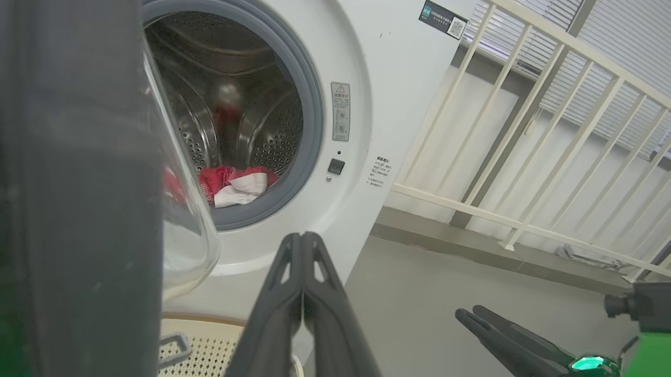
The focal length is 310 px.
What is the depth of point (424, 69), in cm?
40.4
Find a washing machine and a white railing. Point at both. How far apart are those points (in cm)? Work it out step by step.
Washing machine: pixel (348, 30), depth ~ 37.6 cm
White railing: pixel (632, 247), depth ~ 167.3 cm
Offset in the image plane ~ 190.2 cm
Depth offset = 167.3 - 37.6 = 129.7 cm
Straight-line distance = sqrt(offset in the image plane**2 + depth offset**2) = sqrt(190.2**2 + 129.7**2) = 230.2 cm
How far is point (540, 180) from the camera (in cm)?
148.3
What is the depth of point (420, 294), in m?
1.04
